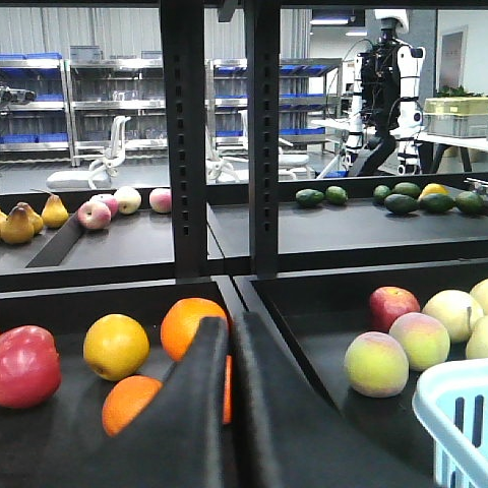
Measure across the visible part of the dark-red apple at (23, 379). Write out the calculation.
Real span ~ 9.0 cm
Edges: (9, 331), (32, 405)
Span in the image = sqrt((32 - 9)**2 + (405 - 331)**2) = 77 px
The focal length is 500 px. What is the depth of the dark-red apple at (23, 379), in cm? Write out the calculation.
Distance from the camera = focal length * real span / span in the image = 500 * 9.0 / 77 = 58.4 cm
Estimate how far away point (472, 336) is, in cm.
65.3
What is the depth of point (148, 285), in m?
0.809
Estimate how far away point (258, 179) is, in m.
0.809
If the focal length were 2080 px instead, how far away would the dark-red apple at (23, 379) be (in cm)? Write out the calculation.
Distance from the camera = focal length * real span / span in the image = 2080 * 9.0 / 77 = 243.1 cm
